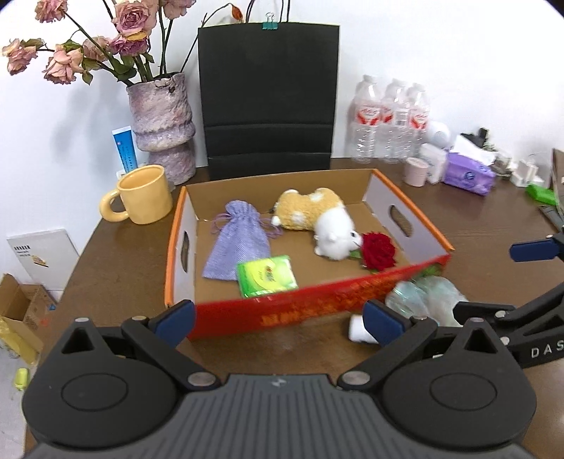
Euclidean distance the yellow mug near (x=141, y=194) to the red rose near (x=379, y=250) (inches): 15.1
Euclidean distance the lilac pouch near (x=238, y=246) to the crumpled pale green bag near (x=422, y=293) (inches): 9.5
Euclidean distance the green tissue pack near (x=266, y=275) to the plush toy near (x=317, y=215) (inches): 4.8
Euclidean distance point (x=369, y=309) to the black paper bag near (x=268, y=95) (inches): 16.8
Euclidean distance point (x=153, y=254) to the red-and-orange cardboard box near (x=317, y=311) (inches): 10.4
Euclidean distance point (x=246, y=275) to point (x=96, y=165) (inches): 23.2
